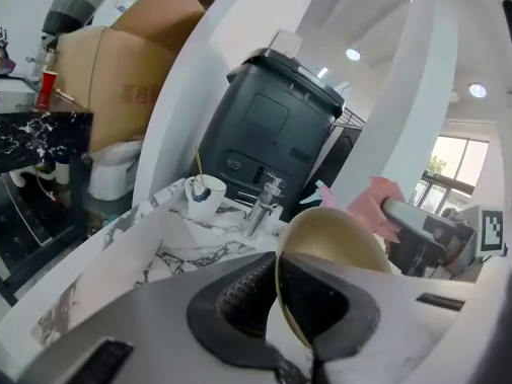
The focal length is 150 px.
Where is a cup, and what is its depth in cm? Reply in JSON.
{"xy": [205, 199], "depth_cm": 30.7}
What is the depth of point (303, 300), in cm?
7.9
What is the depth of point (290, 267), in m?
0.091
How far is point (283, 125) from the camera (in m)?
0.626
